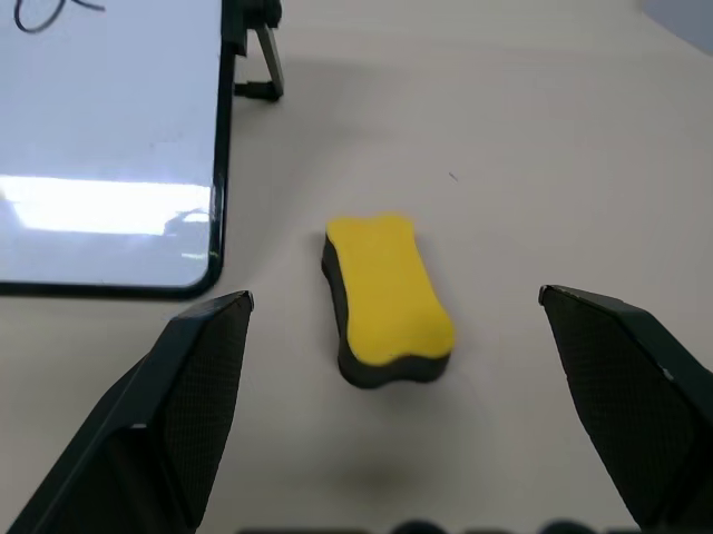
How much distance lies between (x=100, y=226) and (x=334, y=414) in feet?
0.39

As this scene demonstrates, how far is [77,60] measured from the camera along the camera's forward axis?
176 millimetres

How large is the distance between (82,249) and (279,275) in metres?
0.08

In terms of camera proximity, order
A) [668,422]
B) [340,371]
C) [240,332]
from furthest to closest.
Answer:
[340,371]
[240,332]
[668,422]

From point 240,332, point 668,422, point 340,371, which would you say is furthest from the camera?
point 340,371

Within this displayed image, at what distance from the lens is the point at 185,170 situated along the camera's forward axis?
0.18 m

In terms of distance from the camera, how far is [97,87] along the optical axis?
17.6 cm

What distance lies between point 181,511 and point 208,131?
152 mm

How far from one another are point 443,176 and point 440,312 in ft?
0.35

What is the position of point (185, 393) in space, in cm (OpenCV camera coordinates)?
(-2.5, 1.9, 6.6)

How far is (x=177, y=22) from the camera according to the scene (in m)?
0.18

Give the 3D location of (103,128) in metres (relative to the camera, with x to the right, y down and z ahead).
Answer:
(-0.100, -0.056, 0.175)

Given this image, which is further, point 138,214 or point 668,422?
point 138,214

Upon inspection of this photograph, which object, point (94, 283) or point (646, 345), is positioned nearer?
point (646, 345)

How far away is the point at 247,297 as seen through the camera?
0.340ft

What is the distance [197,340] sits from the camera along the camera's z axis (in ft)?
0.24

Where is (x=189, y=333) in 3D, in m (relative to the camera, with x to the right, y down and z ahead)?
(-0.027, 0.011, 0.073)

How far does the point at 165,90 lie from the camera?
0.588 feet

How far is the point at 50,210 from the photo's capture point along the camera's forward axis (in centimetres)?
17.1

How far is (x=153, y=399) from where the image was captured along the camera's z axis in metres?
0.06

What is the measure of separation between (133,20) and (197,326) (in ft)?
0.55

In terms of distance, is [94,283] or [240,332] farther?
[94,283]
